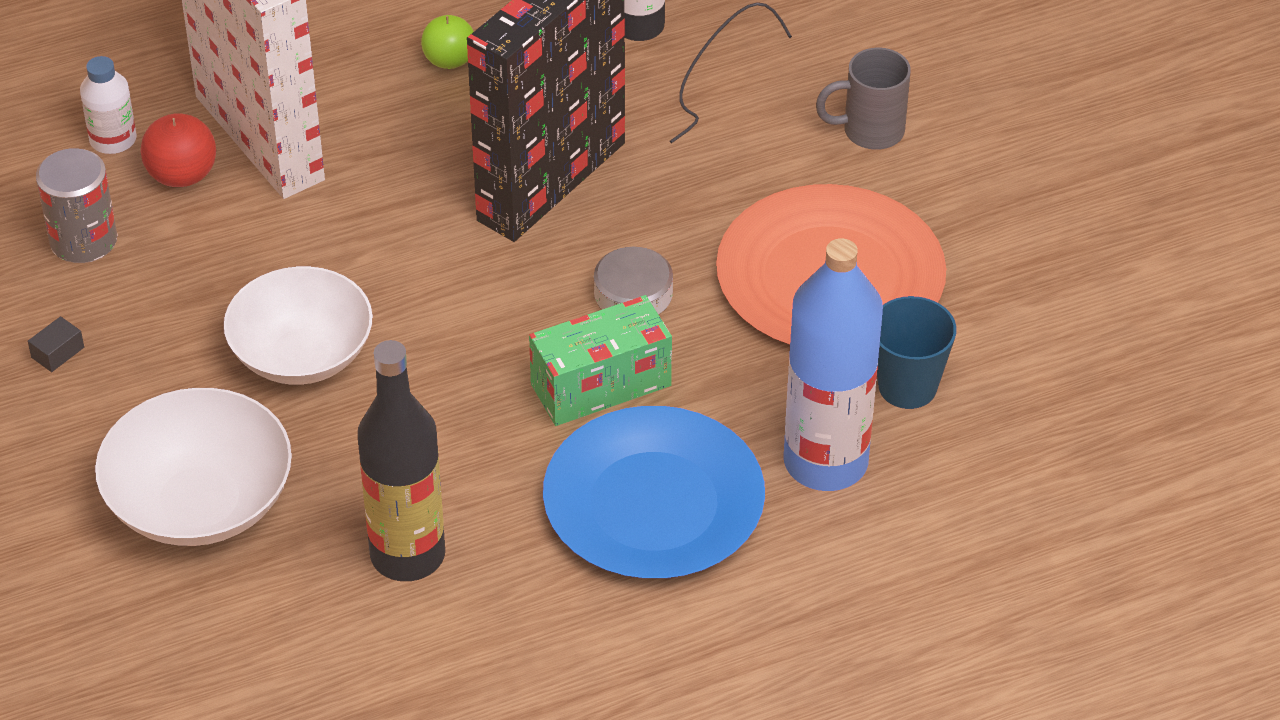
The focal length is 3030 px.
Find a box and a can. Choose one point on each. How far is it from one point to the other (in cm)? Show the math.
Box: pixel (600, 360), depth ≈ 310.4 cm
Can: pixel (633, 278), depth ≈ 324.1 cm
Gap across the image ≈ 9.4 cm
Depth gap = 324.1 - 310.4 = 13.7 cm
Total distance = sqrt(gap across the image^2 + depth gap^2) = sqrt(9.4^2 + 13.7^2) = 16.6 cm
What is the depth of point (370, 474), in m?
2.904
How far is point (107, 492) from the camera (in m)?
3.031
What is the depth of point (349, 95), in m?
3.478
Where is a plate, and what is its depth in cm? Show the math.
Location: (654, 491)
Opposite edges: (543, 492), (764, 492)
Size in the image = 764 - 543 = 221 px
Actual size ≈ 22.4 cm
Distance from the camera = focal length * actual size / size in the image = 3030 * 22.4 / 221 = 307.1 cm
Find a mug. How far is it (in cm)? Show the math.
Location: (872, 98)
Opposite edges: (847, 134), (903, 56)
Size in the image = sqrt((903 - 847)^2 + (134 - 56)^2) = 96 px
Actual size ≈ 10.7 cm
Distance from the camera = focal length * actual size / size in the image = 3030 * 10.7 / 96 = 337.7 cm
